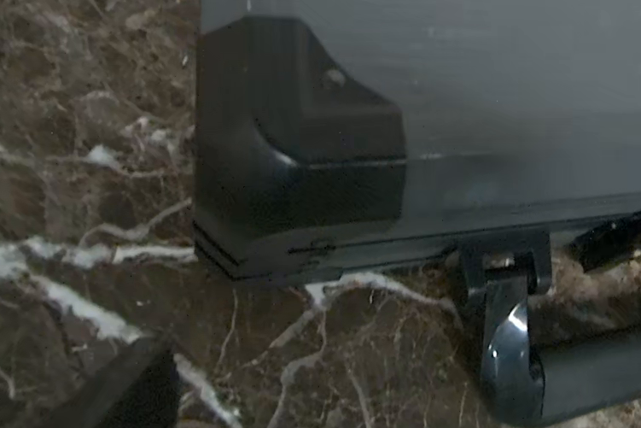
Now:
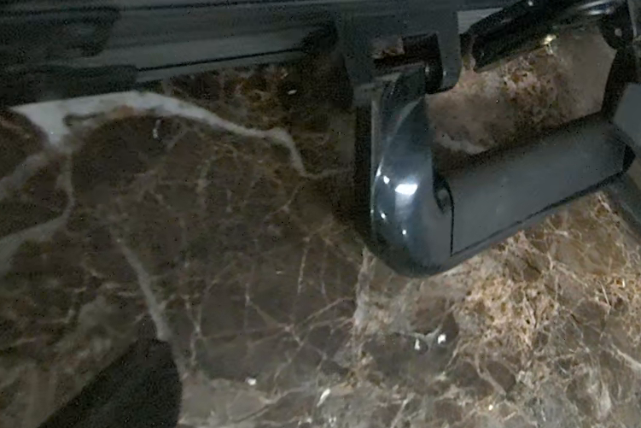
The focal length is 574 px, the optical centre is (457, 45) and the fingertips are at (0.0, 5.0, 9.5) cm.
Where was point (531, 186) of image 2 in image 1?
[616, 371]
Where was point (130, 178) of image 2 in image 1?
[356, 329]
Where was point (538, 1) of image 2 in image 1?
[619, 224]
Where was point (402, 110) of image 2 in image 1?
[508, 306]
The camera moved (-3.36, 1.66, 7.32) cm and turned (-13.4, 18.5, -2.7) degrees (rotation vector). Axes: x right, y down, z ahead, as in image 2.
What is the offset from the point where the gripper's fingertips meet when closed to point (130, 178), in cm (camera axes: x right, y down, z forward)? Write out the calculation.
Same point in image 1: (356, 329)
Lens distortion: small
Without the rotation = (356, 329) rotated by (13.4, -18.5, 2.7) degrees = (153, 189)
Disparity in x = 153 − 130 = 23 px
Pixels from centre = 153 − 457 = -304 px
Depth = (focal length × move right − pixels from centre × move ahead) / disparity = (574 × (-3.36) − (-304) × 7.32) / 23 = (-1928.64 − (-2225.28)) / 23 = 296.64 / 23 = 12.9 cm
Right of the camera ≈ -7.3 cm
Down from the camera ≈ 2.8 cm
From the fingertips = (right, down, depth) − fingertips = (-7.3, 2.8, 12.9) − (0.0, 5.0, 9.5) = (-7.3, -2.2, 3.4) cm
If I closed now, would that point be between the fingertips? no
